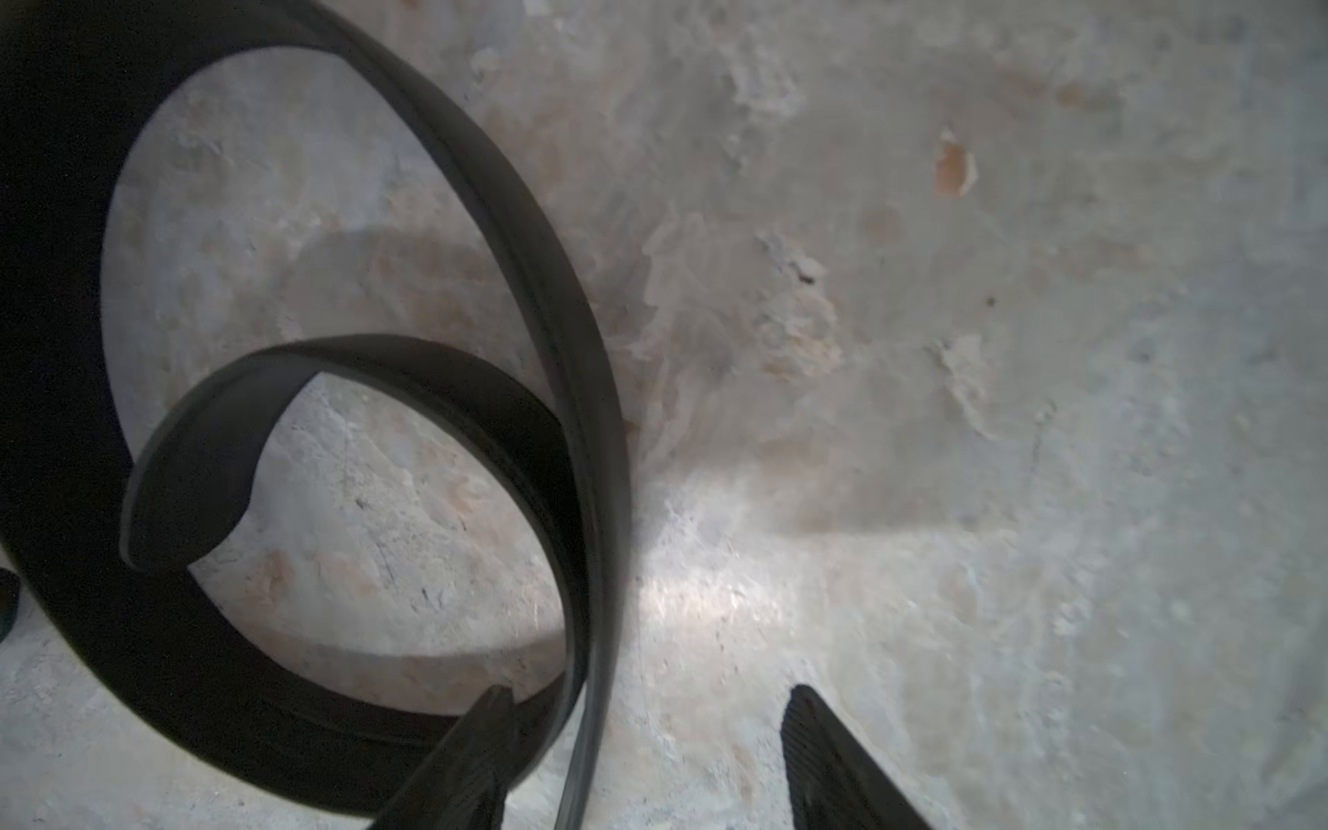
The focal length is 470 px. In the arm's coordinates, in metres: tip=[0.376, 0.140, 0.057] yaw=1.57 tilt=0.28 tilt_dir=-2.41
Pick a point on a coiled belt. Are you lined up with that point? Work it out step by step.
Coiled belt: pixel (94, 59)
Where the gripper would land: (678, 579)
Offset right in the picture ≈ -0.147 m
Offset up in the picture ≈ 0.127 m
Picture right, in the arm's axes = (cos(yaw), sin(yaw)) = (cos(1.57), sin(1.57)) = (0.001, 1.000)
Picture up, in the arm's axes = (-sin(yaw), cos(yaw)) = (-1.000, 0.001)
Move = offset right × picture right + offset up × picture up = -0.147 × (0.001, 1.000) + 0.127 × (-1.000, 0.001) = (-0.127, -0.147) m
New position = tip + move = (0.376, 0.140) + (-0.127, -0.147) = (0.249, -0.007) m
Distance to move = √((-0.127)² + (-0.147)²) = 0.194 m
Lined up (within 0.02 m)? 0.194 ≥ 0.02, so no
